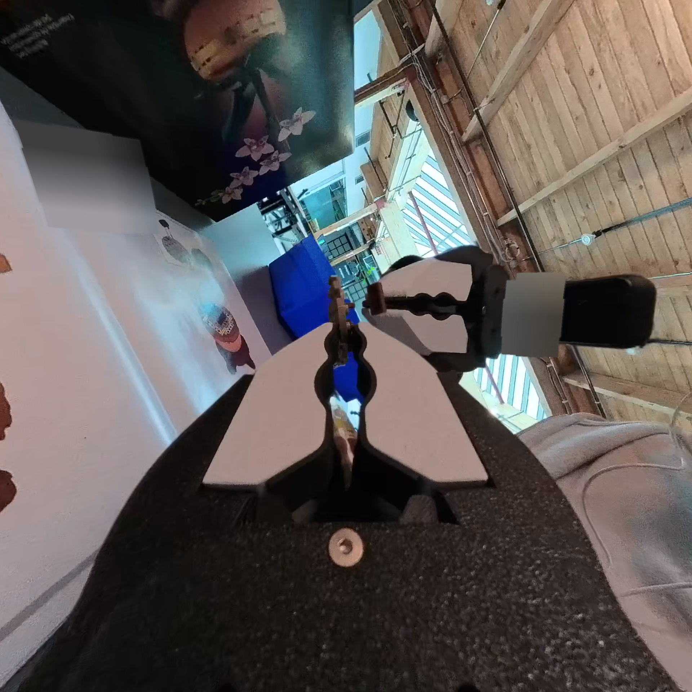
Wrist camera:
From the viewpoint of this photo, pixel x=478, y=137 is 4.1 metres away.
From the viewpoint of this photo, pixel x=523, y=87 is 3.2 metres away.
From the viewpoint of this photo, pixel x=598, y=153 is 2.4 metres away.
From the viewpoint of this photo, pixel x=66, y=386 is 0.1 metres away.
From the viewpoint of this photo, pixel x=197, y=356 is 0.2 metres away.
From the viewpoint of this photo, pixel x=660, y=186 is 2.4 metres away.
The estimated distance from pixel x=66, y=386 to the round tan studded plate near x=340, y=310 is 0.1 metres.
